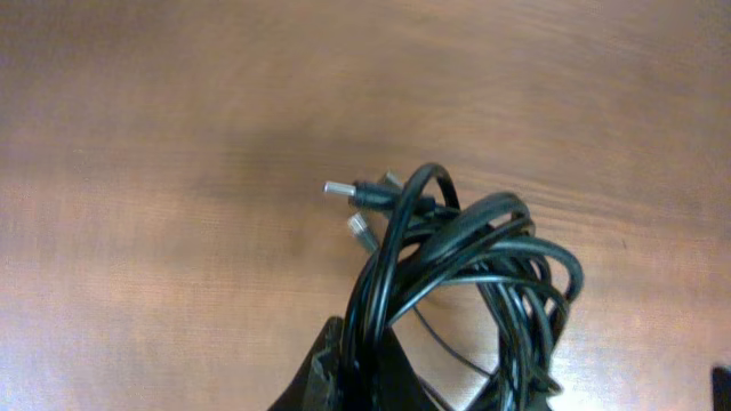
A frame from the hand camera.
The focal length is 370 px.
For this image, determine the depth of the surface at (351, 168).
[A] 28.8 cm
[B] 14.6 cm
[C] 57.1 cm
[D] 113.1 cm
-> A
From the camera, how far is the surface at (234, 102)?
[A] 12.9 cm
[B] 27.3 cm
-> B
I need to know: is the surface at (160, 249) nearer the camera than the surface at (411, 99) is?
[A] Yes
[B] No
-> A
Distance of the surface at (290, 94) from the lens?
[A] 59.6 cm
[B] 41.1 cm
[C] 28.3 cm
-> C
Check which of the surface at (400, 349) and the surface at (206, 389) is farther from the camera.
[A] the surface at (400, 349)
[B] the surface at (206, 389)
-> B
